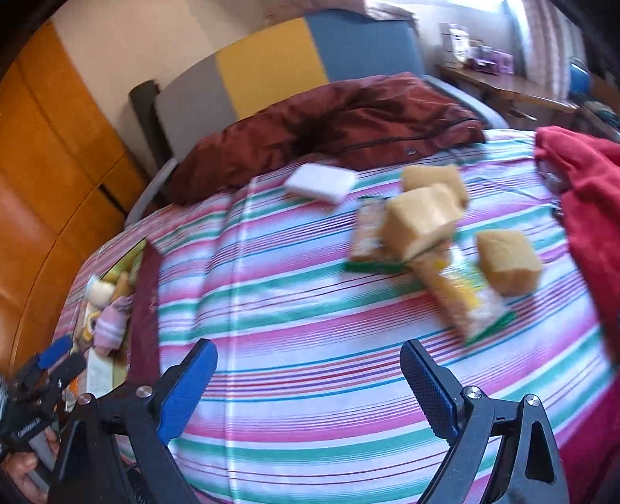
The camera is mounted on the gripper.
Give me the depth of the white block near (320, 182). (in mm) 334 mm.
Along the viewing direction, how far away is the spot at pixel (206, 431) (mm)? 170 mm.
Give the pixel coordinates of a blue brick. I can't answer that: there isn't a blue brick in the photo.
